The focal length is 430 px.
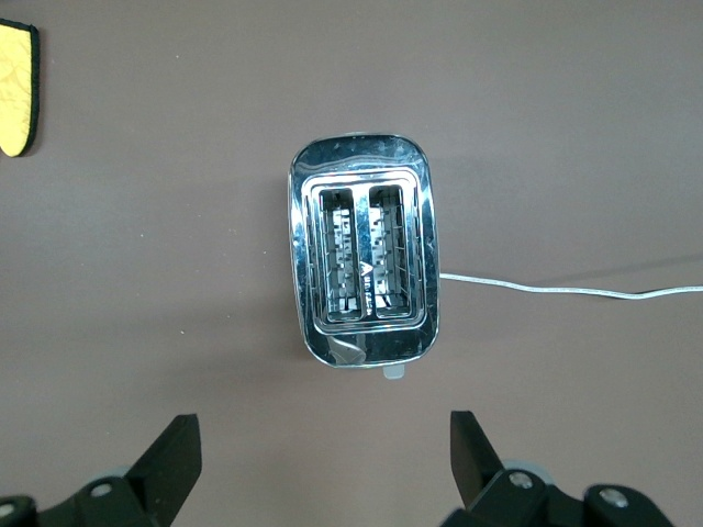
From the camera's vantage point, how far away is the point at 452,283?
63.2cm

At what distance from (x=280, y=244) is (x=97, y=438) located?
1.336ft

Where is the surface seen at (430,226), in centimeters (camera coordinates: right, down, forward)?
(8.0, -4.1, 44.8)

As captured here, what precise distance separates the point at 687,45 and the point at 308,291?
25.76 inches

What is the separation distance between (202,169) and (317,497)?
1.729ft

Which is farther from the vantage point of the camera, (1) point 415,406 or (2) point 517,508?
(1) point 415,406

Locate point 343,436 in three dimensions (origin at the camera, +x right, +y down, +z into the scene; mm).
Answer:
(-17, 261, 647)

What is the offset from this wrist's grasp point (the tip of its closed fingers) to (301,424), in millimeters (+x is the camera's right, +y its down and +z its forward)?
(-69, 182, 481)

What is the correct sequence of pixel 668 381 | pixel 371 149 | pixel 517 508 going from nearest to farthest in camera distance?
pixel 517 508
pixel 371 149
pixel 668 381

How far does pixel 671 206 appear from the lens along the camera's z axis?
628 mm

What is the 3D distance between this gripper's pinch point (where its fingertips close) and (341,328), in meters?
0.288

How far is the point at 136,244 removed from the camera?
619mm

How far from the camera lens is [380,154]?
0.436 m

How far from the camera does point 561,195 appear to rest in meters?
0.625

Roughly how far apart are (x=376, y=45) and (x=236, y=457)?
646 millimetres

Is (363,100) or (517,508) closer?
(517,508)

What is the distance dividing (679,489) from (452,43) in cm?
76.6

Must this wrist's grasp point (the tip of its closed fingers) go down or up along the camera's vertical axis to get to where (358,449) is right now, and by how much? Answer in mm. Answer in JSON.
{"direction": "down", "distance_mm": 223}

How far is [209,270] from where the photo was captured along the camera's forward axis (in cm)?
62.4

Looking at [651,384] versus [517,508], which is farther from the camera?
[651,384]

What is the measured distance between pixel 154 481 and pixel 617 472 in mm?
762

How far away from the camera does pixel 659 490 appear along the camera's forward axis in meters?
0.660

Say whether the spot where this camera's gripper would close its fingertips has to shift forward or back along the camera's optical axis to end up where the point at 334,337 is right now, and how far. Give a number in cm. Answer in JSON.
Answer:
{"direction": "forward", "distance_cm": 28.7}

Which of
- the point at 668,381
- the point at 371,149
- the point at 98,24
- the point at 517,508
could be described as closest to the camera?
the point at 517,508

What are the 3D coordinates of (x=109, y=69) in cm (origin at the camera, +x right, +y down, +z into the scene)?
(-35.1, -28.0, 60.3)

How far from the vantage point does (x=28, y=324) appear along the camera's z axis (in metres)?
0.620

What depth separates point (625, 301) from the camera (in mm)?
638
